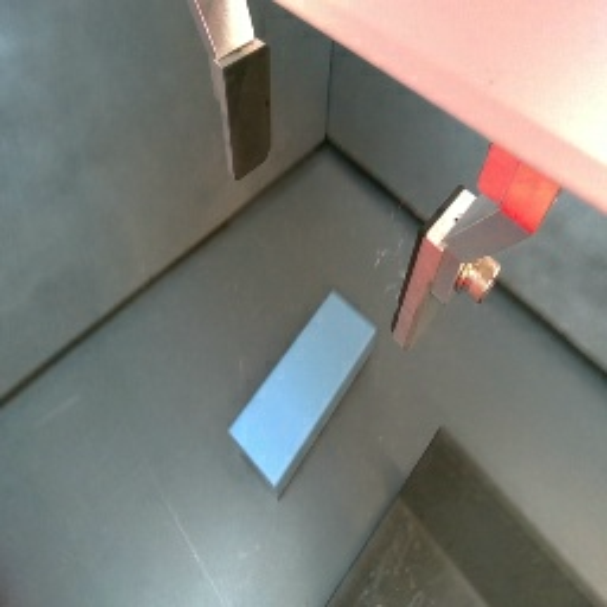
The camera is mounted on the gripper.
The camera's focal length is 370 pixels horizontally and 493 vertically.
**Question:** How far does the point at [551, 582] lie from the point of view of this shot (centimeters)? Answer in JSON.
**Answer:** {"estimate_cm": 17.3}

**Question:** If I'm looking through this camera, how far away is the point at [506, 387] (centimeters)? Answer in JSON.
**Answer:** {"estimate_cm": 25.0}

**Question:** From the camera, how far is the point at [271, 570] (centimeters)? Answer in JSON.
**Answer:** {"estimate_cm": 20.4}

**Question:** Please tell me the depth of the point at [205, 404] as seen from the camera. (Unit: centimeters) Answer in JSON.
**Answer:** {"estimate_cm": 24.7}

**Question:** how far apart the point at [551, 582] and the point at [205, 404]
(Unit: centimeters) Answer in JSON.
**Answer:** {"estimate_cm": 20.1}

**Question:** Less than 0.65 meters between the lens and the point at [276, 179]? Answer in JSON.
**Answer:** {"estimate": true}

